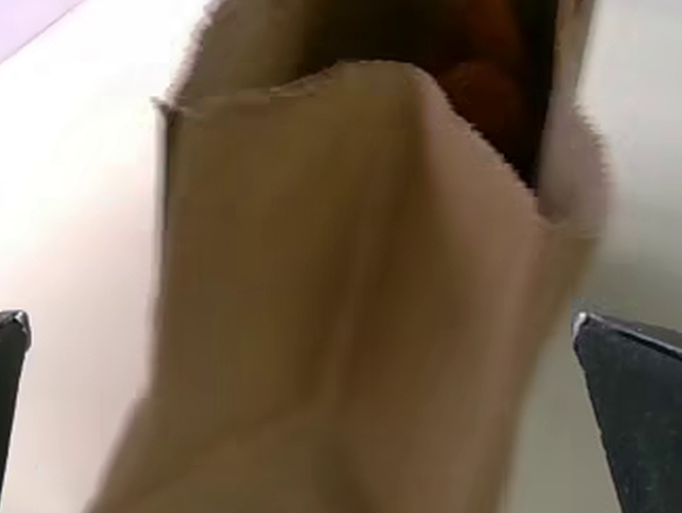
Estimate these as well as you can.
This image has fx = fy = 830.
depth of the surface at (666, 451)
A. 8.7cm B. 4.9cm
A. 8.7cm
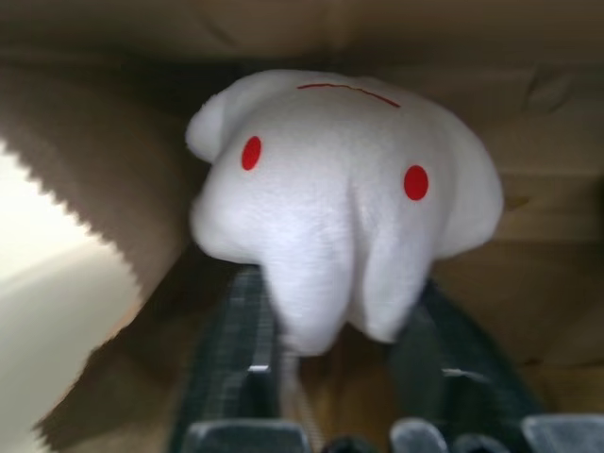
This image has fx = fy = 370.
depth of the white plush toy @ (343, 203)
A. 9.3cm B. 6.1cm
B. 6.1cm
